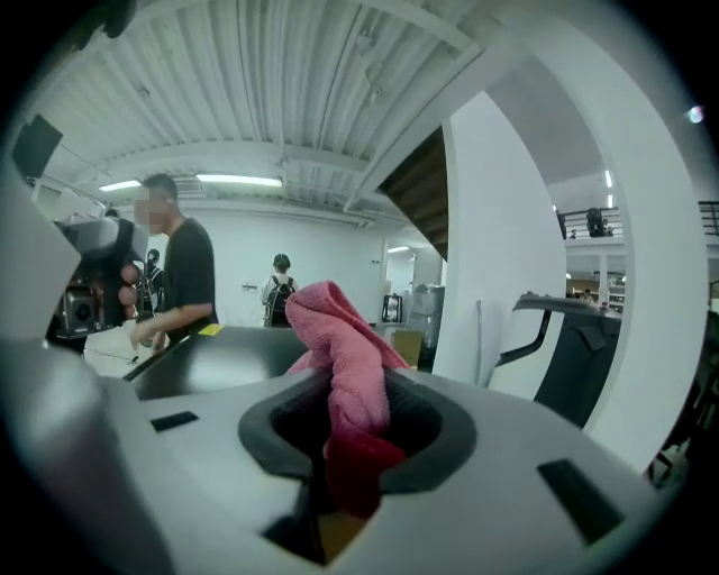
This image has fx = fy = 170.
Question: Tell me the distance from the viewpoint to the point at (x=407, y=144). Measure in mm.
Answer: 1294 mm.

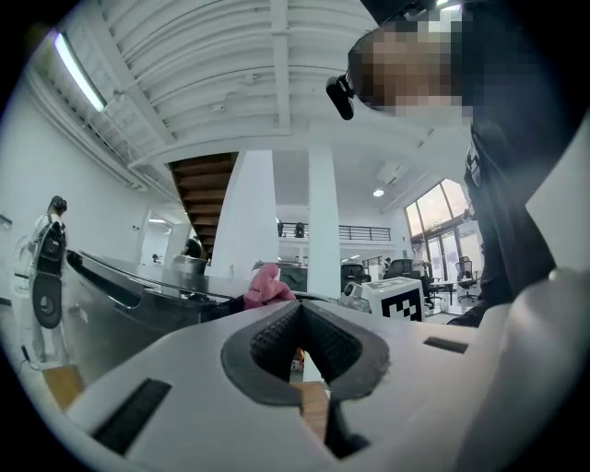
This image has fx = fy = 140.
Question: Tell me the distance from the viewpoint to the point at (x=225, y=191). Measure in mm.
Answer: 2219 mm.

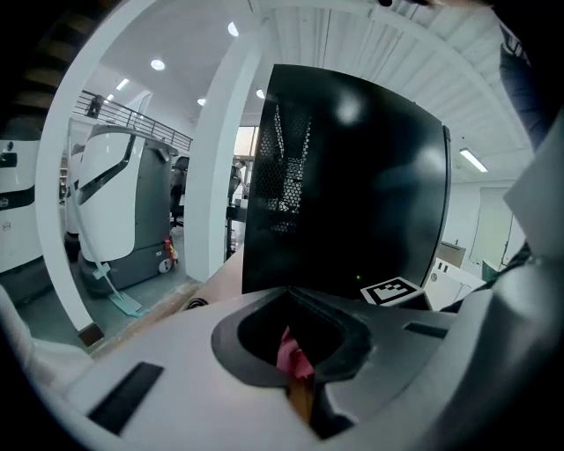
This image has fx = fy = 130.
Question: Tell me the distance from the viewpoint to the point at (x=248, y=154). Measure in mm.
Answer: 6086 mm.

